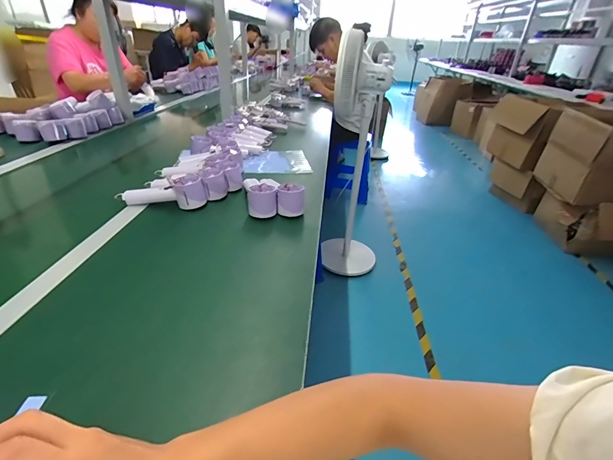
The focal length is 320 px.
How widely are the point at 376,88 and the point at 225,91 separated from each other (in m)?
0.609

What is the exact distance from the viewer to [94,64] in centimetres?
166.4

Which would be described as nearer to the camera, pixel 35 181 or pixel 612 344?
pixel 612 344

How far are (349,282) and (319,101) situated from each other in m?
1.317

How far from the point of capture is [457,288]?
1940mm

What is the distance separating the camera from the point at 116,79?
121.4 centimetres

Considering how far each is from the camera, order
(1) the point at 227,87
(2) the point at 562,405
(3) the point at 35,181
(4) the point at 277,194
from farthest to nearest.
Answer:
(3) the point at 35,181 > (1) the point at 227,87 > (4) the point at 277,194 > (2) the point at 562,405

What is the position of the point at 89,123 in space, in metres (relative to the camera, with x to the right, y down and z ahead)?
(-0.746, -0.365, 1.111)

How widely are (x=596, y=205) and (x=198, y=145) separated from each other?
2.341 m

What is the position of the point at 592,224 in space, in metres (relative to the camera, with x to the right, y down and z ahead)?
(1.667, -0.033, 1.884)

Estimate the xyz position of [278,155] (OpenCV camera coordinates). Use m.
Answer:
(-0.094, -0.249, 1.073)

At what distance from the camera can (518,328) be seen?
5.604ft

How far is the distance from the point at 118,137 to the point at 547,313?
2236 mm

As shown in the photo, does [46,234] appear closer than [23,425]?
No

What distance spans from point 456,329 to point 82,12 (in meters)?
2.622

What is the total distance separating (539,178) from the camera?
226.5cm

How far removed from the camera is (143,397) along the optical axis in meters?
0.378

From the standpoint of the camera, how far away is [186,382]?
1.309 ft

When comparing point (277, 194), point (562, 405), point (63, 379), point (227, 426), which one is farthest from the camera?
point (277, 194)

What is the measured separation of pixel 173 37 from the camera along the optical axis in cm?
234.7

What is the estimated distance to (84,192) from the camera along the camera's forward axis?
1.985 metres

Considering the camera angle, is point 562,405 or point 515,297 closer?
point 562,405

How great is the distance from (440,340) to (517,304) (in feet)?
1.554
